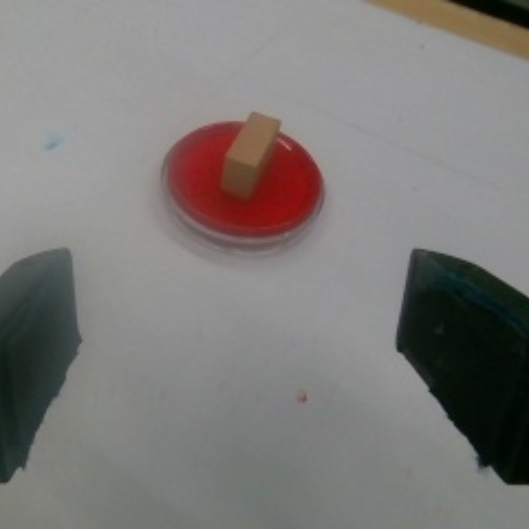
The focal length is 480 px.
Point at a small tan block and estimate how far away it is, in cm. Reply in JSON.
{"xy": [252, 155], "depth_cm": 20.9}
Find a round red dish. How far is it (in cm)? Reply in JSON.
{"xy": [190, 188], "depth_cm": 22.7}
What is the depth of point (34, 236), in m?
0.221
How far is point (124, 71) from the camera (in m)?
0.299
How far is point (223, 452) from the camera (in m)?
0.174
